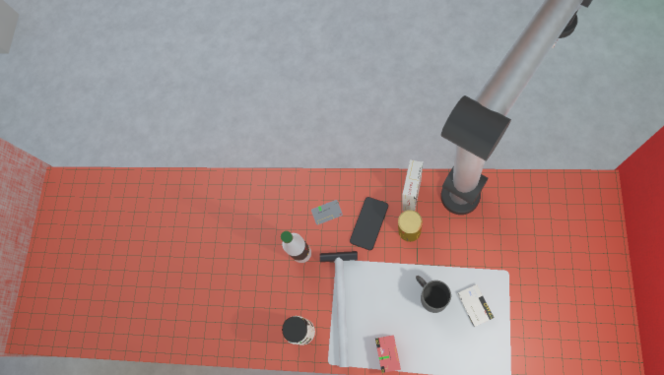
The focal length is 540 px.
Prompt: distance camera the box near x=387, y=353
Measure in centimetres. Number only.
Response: 146

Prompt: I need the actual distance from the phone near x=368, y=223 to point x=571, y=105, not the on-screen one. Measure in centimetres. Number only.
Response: 153

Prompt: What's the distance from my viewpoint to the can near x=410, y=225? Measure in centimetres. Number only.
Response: 148

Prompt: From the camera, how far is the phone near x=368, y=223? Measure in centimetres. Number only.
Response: 161

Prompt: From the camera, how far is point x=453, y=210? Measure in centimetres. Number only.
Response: 157

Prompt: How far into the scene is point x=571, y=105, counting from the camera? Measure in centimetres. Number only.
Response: 261

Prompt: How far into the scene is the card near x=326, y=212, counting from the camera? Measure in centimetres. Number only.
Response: 165

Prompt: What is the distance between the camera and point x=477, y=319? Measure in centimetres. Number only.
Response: 148

